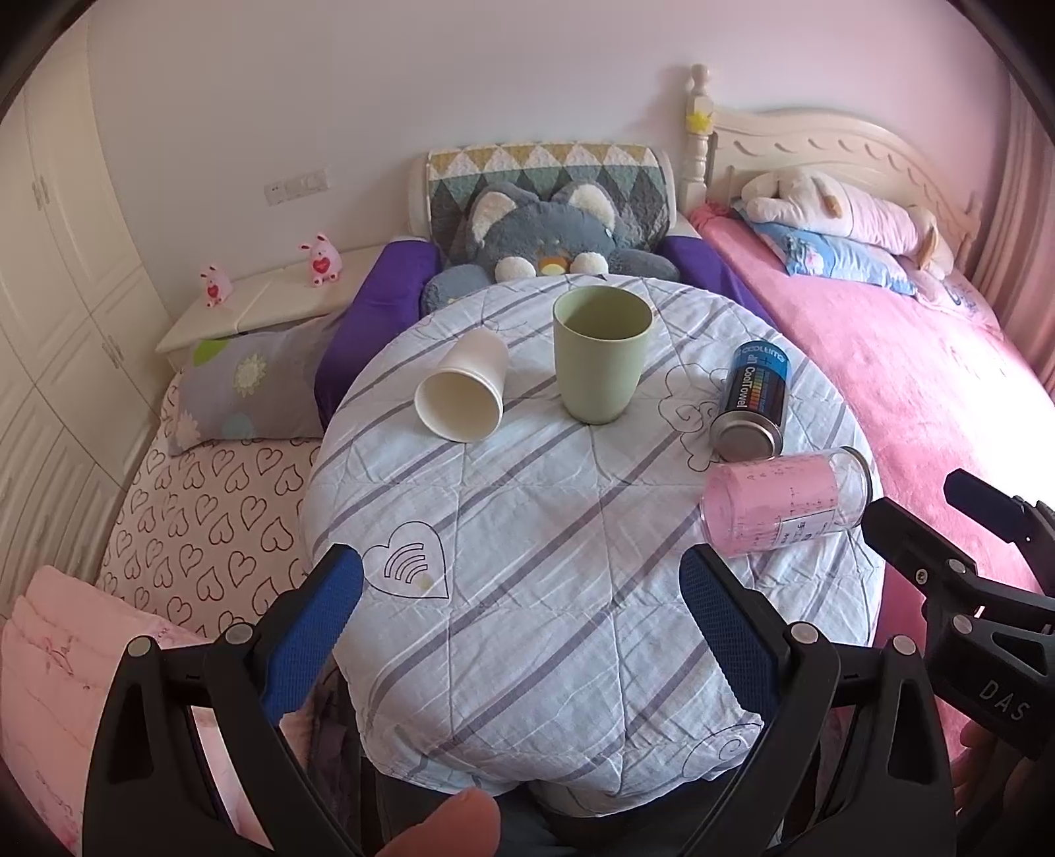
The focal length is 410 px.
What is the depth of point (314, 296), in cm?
107.8
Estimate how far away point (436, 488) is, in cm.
32.2
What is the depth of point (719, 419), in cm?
30.1
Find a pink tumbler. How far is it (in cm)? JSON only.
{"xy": [771, 504], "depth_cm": 22.6}
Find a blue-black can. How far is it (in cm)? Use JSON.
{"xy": [749, 426], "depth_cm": 27.9}
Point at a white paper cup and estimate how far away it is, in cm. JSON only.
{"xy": [459, 397], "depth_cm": 33.5}
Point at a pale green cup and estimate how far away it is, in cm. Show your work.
Location: (602, 325)
Edges: (602, 286), (602, 423)
Size in pixels = 423 - 286 = 137 px
Real size ≈ 11.9 cm
Depth = focal length * real size / size in pixels = 410 * 11.9 / 137 = 35.6 cm
